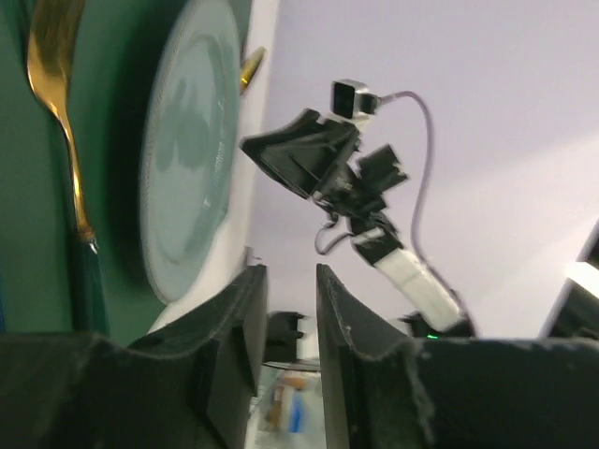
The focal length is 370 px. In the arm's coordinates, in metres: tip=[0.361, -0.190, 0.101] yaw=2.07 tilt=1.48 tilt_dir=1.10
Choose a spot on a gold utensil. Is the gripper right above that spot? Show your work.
Gold utensil: at (57, 18)
Going straight down, the gripper lands at: (61, 231)
Gap right in the picture ≈ 0.076 m
Gap up in the picture ≈ 0.006 m
Picture right, in the arm's axes = (cos(yaw), sin(yaw)) = (cos(2.07), sin(2.07)) = (-0.479, 0.878)
Picture up, in the arm's axes = (-sin(yaw), cos(yaw)) = (-0.878, -0.479)
Move = gap right · picture right + gap up · picture up = 0.076 · (-0.479, 0.878) + 0.006 · (-0.878, -0.479) = (-0.042, 0.064) m
New position = tip + move = (0.361, -0.190) + (-0.042, 0.064) = (0.319, -0.126) m
Distance to move = √((-0.042)² + 0.064²) = 0.077 m
Lined up (within 0.02 m)? 0.077 ≥ 0.02, so no
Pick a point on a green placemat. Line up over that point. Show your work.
Green placemat: at (124, 35)
Going straight down, the gripper lands at: (61, 231)
Gap right in the picture ≈ 0.082 m
Gap up in the picture ≈ -0.042 m (measured parallel to the ground, though from here the point appears above the landing spot)
Picture right, in the arm's axes = (cos(yaw), sin(yaw)) = (cos(2.07), sin(2.07)) = (-0.479, 0.878)
Picture up, in the arm's axes = (-sin(yaw), cos(yaw)) = (-0.878, -0.479)
Move = gap right · picture right + gap up · picture up = 0.082 · (-0.479, 0.878) + (-0.042) · (-0.878, -0.479) = (-0.002, 0.092) m
New position = tip + move = (0.361, -0.190) + (-0.002, 0.092) = (0.359, -0.098) m
Distance to move = √((-0.002)² + 0.092²) = 0.092 m
Lined up to begin with (within 0.02 m)? 0.092 ≥ 0.02, so no
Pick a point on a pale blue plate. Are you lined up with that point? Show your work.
Pale blue plate: at (190, 139)
Going straight down, the gripper lands at: (61, 231)
Gap right in the picture ≈ 0.030 m
Gap up in the picture ≈ -0.138 m (measured parallel to the ground, though from here the point appears above the landing spot)
Picture right, in the arm's axes = (cos(yaw), sin(yaw)) = (cos(2.07), sin(2.07)) = (-0.479, 0.878)
Picture up, in the arm's axes = (-sin(yaw), cos(yaw)) = (-0.878, -0.479)
Move = gap right · picture right + gap up · picture up = 0.030 · (-0.479, 0.878) + (-0.138) · (-0.878, -0.479) = (0.107, 0.092) m
New position = tip + move = (0.361, -0.190) + (0.107, 0.092) = (0.468, -0.098) m
Distance to move = √(0.107² + 0.092²) = 0.141 m
Lined up (within 0.02 m)? 0.141 ≥ 0.02, so no
